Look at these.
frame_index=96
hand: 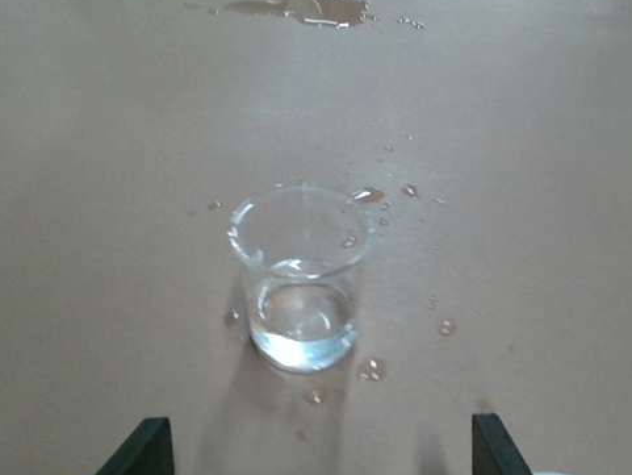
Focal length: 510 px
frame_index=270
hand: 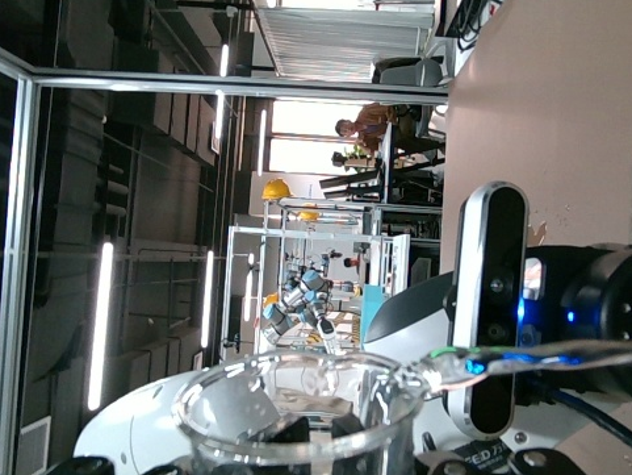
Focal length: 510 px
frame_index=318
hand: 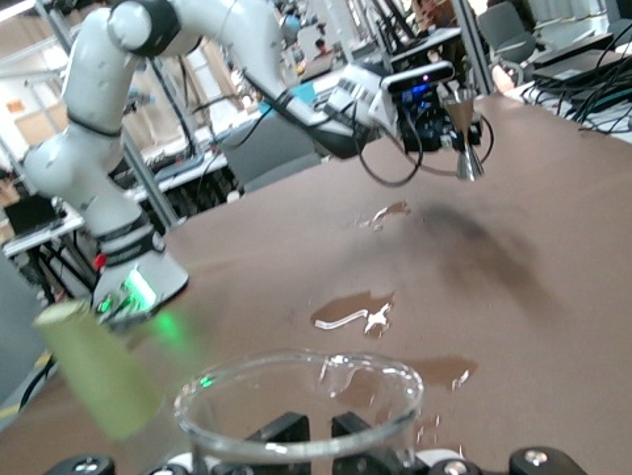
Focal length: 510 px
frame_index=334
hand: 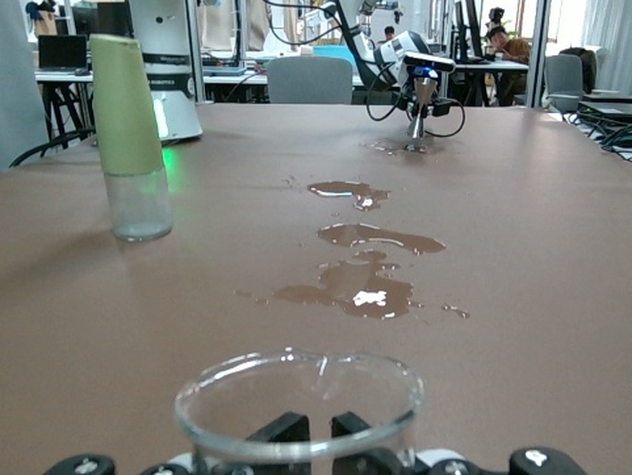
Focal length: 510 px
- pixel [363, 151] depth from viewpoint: 43.2 inches
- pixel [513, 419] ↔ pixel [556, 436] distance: 1.1 inches
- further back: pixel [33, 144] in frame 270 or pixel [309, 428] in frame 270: Pixel [33, 144] in frame 270
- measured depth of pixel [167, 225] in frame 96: 10.6 inches
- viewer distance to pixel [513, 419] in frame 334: 13.3 inches
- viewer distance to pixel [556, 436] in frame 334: 12.7 inches
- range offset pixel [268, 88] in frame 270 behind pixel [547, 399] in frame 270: 46.9 inches
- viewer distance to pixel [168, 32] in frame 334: 42.7 inches
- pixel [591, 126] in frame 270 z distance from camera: 20.5 inches
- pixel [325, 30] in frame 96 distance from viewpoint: 17.8 inches
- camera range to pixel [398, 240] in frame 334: 24.9 inches
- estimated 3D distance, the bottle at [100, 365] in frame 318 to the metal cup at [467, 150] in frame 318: 21.8 inches
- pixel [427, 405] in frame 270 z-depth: 10.7 inches
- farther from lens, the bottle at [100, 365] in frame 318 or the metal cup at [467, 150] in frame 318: The metal cup
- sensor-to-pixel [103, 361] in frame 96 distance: 8.4 inches
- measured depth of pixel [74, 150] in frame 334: 44.8 inches
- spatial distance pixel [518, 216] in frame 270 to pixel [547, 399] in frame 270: 3.1 inches
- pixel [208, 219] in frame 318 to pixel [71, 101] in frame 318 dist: 31.3 inches
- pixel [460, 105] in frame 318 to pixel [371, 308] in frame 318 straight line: 12.6 inches
